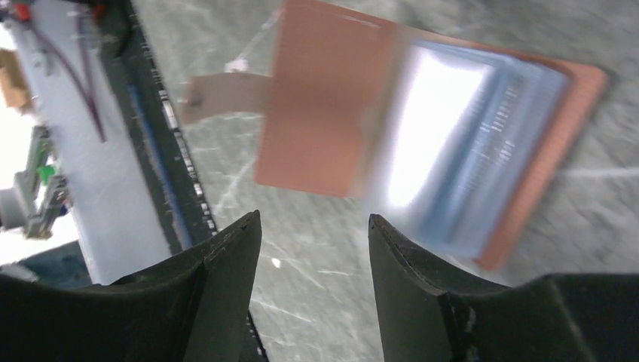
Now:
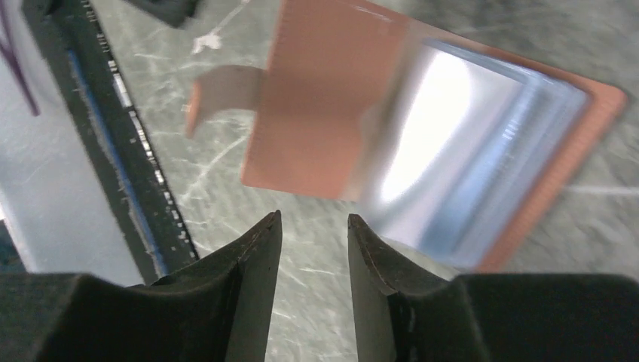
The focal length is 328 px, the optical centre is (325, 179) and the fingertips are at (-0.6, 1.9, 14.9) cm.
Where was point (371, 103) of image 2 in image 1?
[369, 103]
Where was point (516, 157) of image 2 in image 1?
[501, 143]
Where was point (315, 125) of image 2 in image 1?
[318, 125]
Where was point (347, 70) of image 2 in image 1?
[342, 73]
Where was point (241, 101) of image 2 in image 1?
[249, 105]
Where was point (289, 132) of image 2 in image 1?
[295, 131]
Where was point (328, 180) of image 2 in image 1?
[335, 178]
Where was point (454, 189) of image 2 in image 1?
[448, 182]
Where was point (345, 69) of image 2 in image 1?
[341, 72]
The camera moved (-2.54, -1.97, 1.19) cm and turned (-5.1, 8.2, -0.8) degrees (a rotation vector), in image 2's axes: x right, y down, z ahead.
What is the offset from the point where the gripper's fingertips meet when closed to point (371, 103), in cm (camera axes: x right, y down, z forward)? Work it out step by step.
In image 1: (369, 103)
Lens distortion: small
Without the rotation = (369, 103) rotated by (5.1, -8.2, 0.8) degrees = (324, 73)
Disparity in x = 324 - 371 = -47 px
Pixels from centre = 324 - 325 = -1 px
Depth = (focal length × move right - pixels from centre × move ahead) / disparity = (328 × (-2.54) - (-1) × 1.19) / (-47) = (-833.12 - (-1.19)) / (-47) = -831.93 / (-47) = 17.7 cm
Right of the camera = (x - centre x) × depth / focal length = (371 - 325) × 17.7 / 328 = 2.5 cm
Down from the camera = (y - centre y) × depth / focal length = (103 - 179) × 17.7 / 328 = -4.1 cm
Offset = (right, down, depth) - fingertips = (2.5, -4.1, 17.7) - (-0.6, 1.9, 14.9) = (3.1, -6.0, 2.8) cm
Between the fingers? no
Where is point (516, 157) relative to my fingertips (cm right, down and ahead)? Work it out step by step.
In image 1: (501, 143)
Lens distortion: small
Without the rotation = (501, 143) rotated by (5.1, -8.2, 0.8) degrees = (447, 118)
Disparity in x = 447 - 516 = -69 px
Pixels from centre = 447 - 325 = 122 px
Depth = (focal length × move right - pixels from centre × move ahead) / disparity = (328 × (-2.54) - 122 × 1.19) / (-69) = (-833.12 - 145.18) / (-69) = -978.3 / (-69) = 14.2 cm
Right of the camera = (x - centre x) × depth / focal length = (516 - 325) × 14.2 / 328 = 8.3 cm
Down from the camera = (y - centre y) × depth / focal length = (157 - 179) × 14.2 / 328 = -1.0 cm
Offset = (right, down, depth) - fingertips = (8.3, -1.0, 14.2) - (-0.6, 1.9, 14.9) = (8.9, -2.9, -0.7) cm
Between the fingers? no
